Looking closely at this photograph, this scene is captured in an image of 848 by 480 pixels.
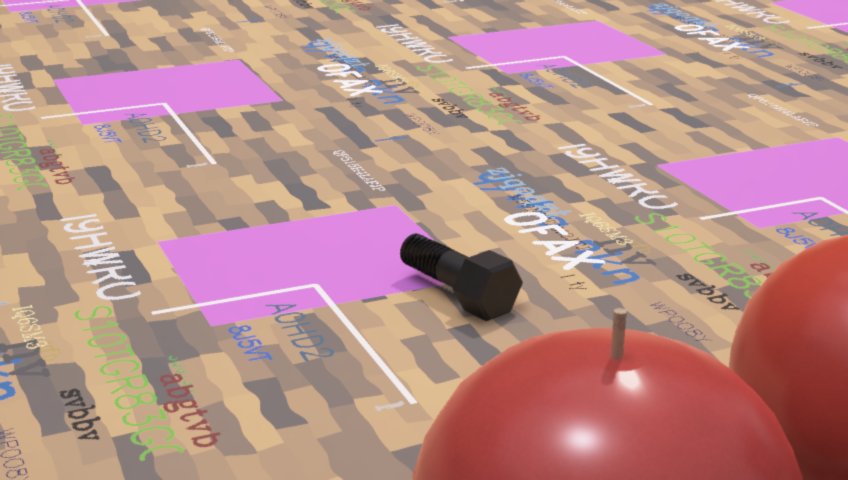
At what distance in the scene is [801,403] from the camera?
0.326m

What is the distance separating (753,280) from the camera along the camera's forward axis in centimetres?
48.8

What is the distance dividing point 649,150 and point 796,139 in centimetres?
6.9

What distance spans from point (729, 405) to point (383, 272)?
0.231 m

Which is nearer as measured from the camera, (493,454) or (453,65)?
(493,454)

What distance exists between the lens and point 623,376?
272 mm

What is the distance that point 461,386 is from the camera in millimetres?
293

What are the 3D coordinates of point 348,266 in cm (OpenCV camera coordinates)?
(-2.6, 0.9, 49.5)

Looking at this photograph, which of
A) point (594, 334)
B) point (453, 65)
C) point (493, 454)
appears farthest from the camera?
point (453, 65)

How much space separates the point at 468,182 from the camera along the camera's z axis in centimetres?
57.0

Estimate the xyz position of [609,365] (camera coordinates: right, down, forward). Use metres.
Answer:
(0.036, 0.024, 0.275)

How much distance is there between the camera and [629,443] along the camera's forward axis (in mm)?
260

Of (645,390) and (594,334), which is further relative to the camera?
(594,334)

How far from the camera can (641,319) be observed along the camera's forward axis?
46.0 centimetres

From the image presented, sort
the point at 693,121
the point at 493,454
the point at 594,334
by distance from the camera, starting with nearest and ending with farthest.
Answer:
the point at 493,454
the point at 594,334
the point at 693,121

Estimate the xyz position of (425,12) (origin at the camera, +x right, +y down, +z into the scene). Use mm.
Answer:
(1, -131, 816)

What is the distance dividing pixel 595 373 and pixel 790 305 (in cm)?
8.2

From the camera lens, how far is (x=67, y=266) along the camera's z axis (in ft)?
1.616

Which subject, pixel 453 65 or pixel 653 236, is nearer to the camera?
pixel 653 236

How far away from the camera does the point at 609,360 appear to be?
0.277 meters

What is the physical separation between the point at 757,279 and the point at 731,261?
16 millimetres

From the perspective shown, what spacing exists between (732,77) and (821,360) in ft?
1.322

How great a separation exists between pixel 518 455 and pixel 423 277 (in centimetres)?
22.6
